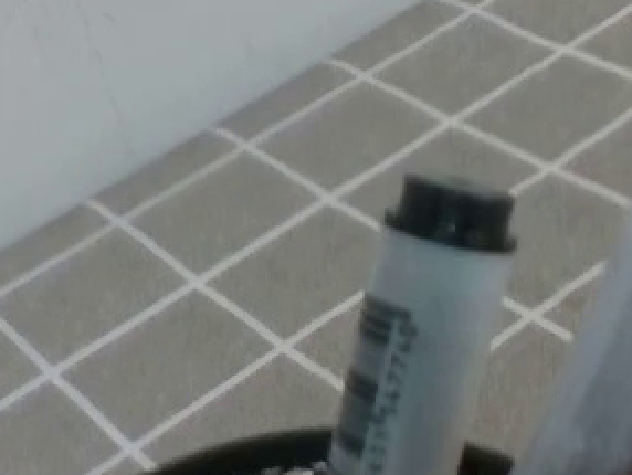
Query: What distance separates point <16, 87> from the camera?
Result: 375 millimeters
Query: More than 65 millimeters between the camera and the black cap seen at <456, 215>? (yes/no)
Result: Yes
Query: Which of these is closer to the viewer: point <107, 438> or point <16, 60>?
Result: Point <107, 438>
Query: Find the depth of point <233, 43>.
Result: 417 millimeters
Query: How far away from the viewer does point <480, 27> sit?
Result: 439 millimeters
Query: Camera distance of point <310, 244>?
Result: 368 millimeters
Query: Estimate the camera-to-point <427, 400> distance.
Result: 149 millimeters
